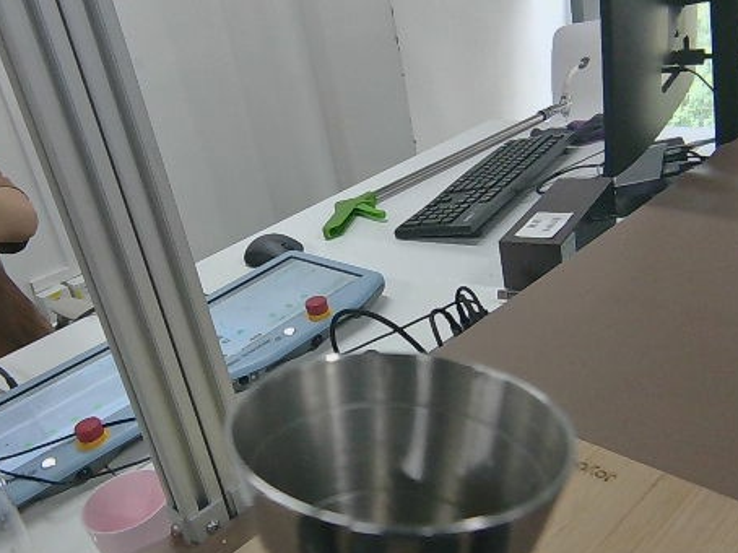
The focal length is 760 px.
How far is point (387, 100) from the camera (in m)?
2.401
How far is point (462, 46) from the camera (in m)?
2.480
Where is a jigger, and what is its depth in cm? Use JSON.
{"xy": [403, 475], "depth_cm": 19.6}
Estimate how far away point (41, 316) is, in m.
1.443
